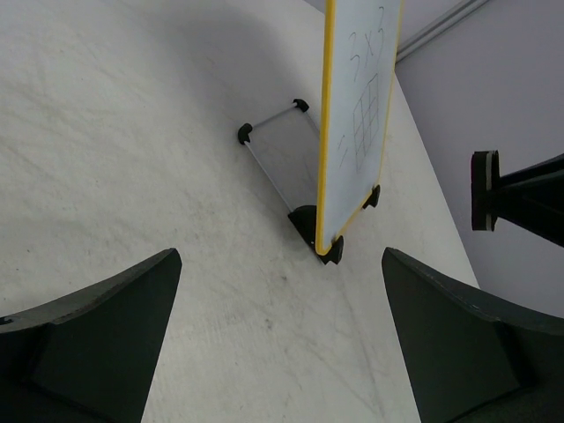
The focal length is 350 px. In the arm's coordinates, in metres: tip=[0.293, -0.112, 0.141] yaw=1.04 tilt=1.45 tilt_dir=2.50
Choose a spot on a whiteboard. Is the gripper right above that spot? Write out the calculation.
Whiteboard: at (361, 26)
Where the gripper would land: (149, 314)
Error right in the picture ≈ 0.076 m
Error up in the picture ≈ 0.230 m
Picture right, in the arm's axes = (cos(yaw), sin(yaw)) = (cos(1.04), sin(1.04)) = (0.506, 0.862)
Picture up, in the arm's axes = (-sin(yaw), cos(yaw)) = (-0.862, 0.506)
Move = error right · picture right + error up · picture up = 0.076 · (0.506, 0.862) + 0.230 · (-0.862, 0.506) = (-0.160, 0.182) m
New position = tip + move = (0.293, -0.112) + (-0.160, 0.182) = (0.133, 0.070) m
Length of the move = √((-0.160)² + 0.182²) = 0.242 m
Lined up (within 0.02 m)? 0.242 ≥ 0.02, so no
